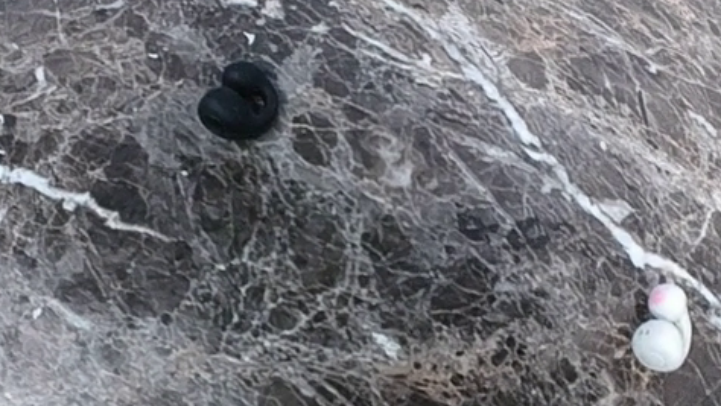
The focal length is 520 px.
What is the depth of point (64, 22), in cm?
18.2
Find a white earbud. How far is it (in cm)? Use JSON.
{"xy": [662, 339], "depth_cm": 12.9}
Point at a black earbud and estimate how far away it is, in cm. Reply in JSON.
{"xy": [239, 111], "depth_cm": 15.7}
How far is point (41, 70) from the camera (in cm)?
17.3
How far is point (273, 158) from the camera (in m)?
0.160
